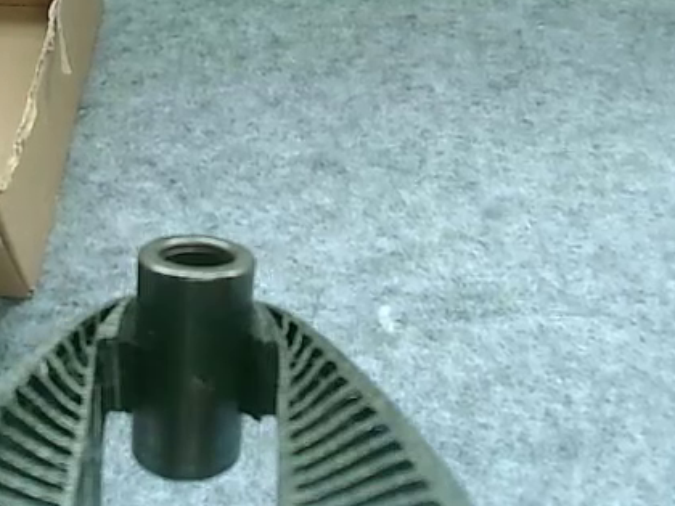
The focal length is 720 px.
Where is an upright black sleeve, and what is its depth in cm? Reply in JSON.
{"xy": [192, 391], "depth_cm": 10.8}
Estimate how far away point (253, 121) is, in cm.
27.6
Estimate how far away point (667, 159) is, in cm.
25.8
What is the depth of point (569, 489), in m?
0.190
